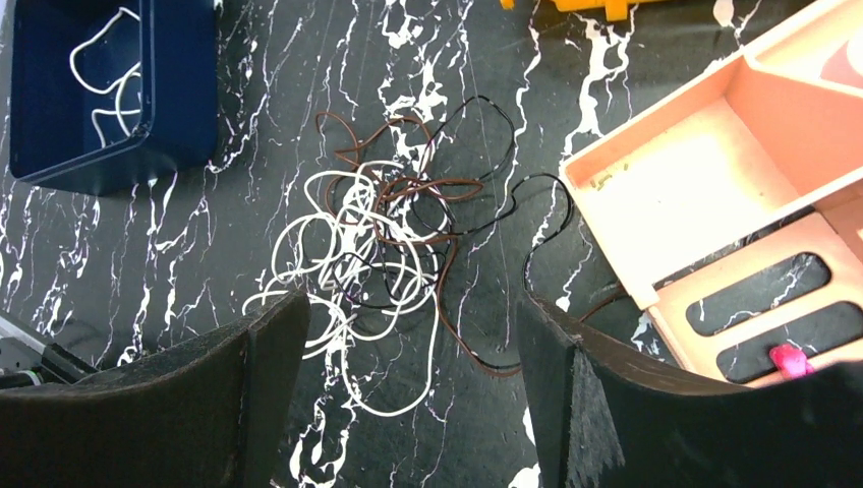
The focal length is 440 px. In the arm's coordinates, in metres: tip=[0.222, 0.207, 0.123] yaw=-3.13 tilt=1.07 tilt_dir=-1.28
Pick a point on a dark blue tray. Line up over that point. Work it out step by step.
Dark blue tray: pixel (76, 163)
Spot straight below the gripper: (503, 302)
Error right in the picture ≈ -0.319 m
Error up in the picture ≈ 0.111 m
Picture right, in the arm's axes = (cos(yaw), sin(yaw)) = (cos(-3.13), sin(-3.13)) = (-1.000, -0.012)
Picture up, in the arm's axes = (-sin(yaw), cos(yaw)) = (0.012, -1.000)
Move = error right × picture right + error up × picture up = -0.319 × (-1.000, -0.012) + 0.111 × (0.012, -1.000) = (0.320, -0.107) m
New position = tip + move = (0.222, 0.207) + (0.320, -0.107) = (0.542, 0.100) m
Distance to move = √(0.320² + (-0.107)²) = 0.337 m
Already lined up (within 0.02 m)? 0.337 ≥ 0.02, so no
